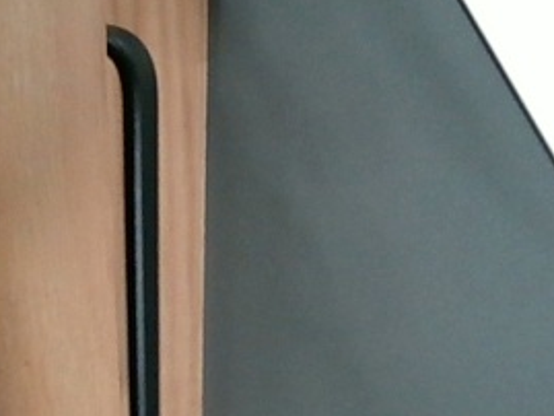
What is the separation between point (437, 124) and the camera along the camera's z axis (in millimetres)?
348

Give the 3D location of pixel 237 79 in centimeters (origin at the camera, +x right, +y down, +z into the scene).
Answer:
(-1.9, -6.0, 37.4)

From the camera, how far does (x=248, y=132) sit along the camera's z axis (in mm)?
379

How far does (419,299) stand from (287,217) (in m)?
0.073

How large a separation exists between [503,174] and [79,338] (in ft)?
0.703

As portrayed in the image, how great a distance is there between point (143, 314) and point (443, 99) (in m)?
0.162

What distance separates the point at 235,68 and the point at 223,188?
0.193 feet

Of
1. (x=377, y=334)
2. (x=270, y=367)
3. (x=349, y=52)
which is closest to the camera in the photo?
(x=349, y=52)

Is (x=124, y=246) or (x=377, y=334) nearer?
(x=124, y=246)

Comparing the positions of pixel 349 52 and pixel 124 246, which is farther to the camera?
pixel 349 52

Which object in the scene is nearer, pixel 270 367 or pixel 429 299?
pixel 429 299

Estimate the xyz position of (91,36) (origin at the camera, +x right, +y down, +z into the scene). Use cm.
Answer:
(-4.3, -4.0, 18.5)

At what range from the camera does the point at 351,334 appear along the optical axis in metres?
0.389

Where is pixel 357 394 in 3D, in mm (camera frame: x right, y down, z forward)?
(40, 94, 397)

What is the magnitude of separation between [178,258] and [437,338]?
128 millimetres

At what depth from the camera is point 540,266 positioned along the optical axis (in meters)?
0.349

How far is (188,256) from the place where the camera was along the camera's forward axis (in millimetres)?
385

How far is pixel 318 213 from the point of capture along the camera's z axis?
37.8cm

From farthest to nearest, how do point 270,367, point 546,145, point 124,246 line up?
1. point 270,367
2. point 546,145
3. point 124,246

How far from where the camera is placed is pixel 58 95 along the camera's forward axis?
17.7cm

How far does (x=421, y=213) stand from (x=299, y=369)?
0.348 ft

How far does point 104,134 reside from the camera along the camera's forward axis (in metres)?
0.194

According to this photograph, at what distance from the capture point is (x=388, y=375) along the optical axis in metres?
0.388
